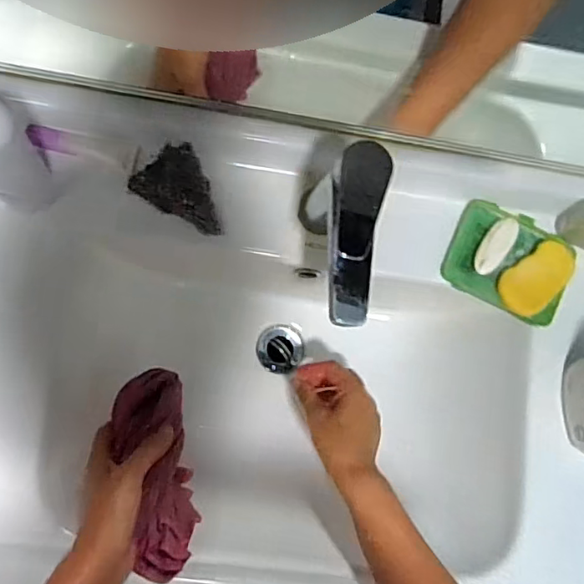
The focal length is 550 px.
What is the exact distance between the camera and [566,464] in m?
0.60

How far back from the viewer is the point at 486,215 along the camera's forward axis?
62.3cm

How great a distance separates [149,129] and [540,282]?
44.3 cm

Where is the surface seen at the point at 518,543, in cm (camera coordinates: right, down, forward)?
(22.8, 26.2, 59.6)

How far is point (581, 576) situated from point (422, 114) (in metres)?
0.49

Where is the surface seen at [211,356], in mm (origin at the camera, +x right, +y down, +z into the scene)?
(-102, 79, 654)

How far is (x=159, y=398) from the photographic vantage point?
50.6 centimetres

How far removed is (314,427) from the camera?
57.6 centimetres

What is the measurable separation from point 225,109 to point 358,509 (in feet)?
1.33

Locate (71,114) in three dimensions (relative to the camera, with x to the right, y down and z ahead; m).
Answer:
(-0.225, -0.177, 0.533)

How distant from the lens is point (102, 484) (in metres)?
0.45

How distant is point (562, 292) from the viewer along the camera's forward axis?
0.63 m

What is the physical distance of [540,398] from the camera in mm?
616

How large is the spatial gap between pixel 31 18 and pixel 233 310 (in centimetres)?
37.0

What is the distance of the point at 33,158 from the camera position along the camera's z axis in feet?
1.72

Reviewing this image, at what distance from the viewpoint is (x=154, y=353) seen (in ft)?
2.04
